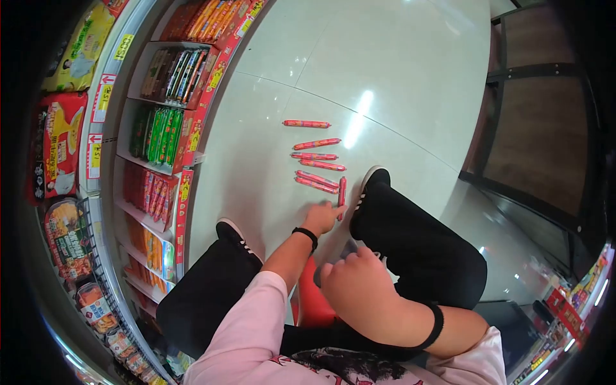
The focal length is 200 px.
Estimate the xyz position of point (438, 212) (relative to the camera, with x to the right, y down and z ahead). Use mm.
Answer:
(594, 69, 862)

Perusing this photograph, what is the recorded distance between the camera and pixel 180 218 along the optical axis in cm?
58.0

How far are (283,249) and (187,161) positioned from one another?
0.42m

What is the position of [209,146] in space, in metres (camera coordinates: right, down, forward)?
(-0.444, -0.212, 0.684)

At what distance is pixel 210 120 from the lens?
647 mm

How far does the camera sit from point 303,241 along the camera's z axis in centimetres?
47.9

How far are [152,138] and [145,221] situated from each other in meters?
0.29

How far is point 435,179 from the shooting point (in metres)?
0.77

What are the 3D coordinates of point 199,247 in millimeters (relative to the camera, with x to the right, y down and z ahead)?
(-552, 223, 766)

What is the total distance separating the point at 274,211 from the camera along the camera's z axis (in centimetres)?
75.8

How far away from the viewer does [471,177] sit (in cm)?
73.9

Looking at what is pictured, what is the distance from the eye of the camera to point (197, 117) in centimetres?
47.5

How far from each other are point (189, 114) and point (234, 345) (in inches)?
22.32

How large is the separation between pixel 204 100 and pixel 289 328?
0.78 meters

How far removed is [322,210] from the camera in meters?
0.64

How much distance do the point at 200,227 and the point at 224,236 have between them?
0.15m

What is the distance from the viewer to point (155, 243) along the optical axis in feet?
1.73
